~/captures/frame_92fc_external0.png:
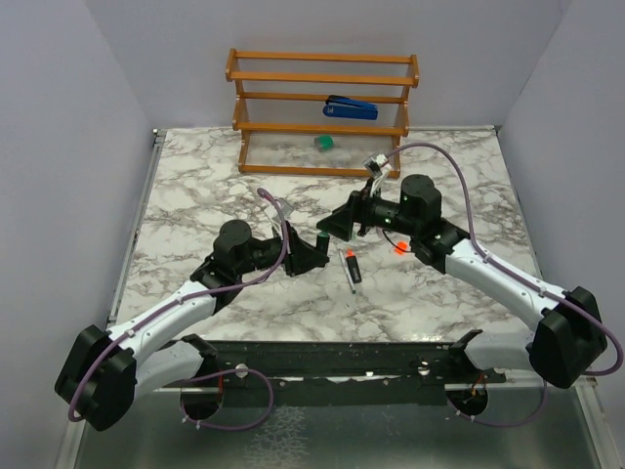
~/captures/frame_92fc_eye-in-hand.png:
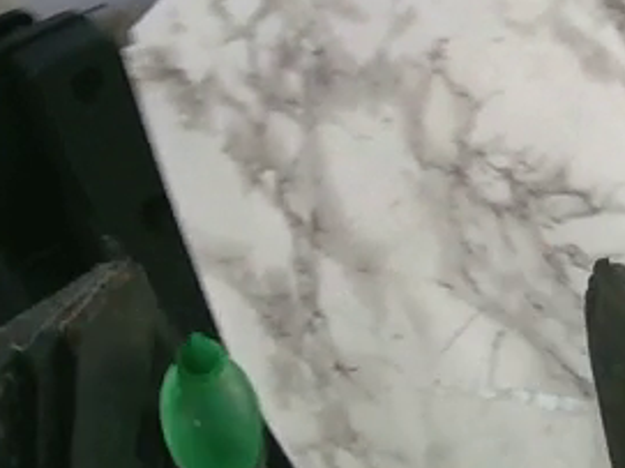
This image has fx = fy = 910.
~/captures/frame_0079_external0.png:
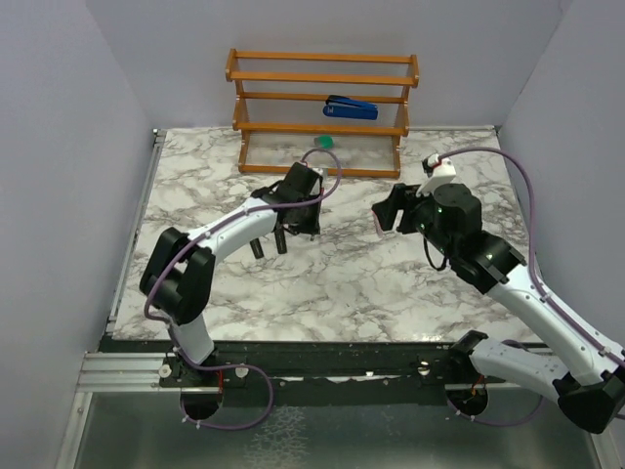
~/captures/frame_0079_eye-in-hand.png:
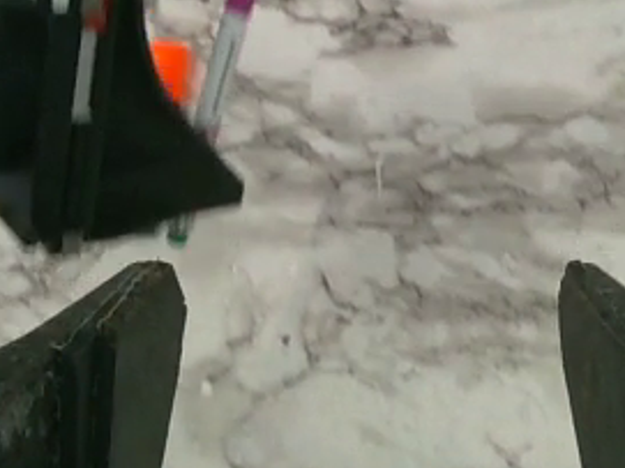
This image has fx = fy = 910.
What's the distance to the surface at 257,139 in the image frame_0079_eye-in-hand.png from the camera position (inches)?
19.0
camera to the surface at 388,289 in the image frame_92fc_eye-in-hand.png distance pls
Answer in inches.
18.0
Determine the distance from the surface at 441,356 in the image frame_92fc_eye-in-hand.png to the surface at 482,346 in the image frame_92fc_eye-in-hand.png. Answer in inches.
0.9
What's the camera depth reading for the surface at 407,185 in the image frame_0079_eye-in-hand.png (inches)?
17.4
